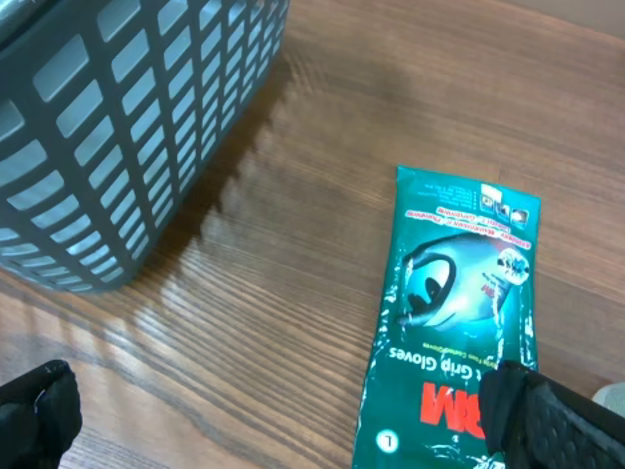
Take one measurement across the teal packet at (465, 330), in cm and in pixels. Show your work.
Real span ≈ 12.8 cm
Endpoints: (379, 317), (534, 342)
Apparent span = √((534 - 379)² + (342 - 317)²) = 157 px
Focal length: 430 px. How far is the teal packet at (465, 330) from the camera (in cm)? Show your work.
Distance from the camera = focal length · real span / apparent span = 430 · 12.8 / 157 = 35.1 cm
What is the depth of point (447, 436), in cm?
31.3
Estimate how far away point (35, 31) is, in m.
0.140
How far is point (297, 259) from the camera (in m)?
0.388
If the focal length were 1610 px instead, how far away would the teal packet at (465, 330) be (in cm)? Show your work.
Distance from the camera = focal length · real span / apparent span = 1610 · 12.8 / 157 = 131.3 cm
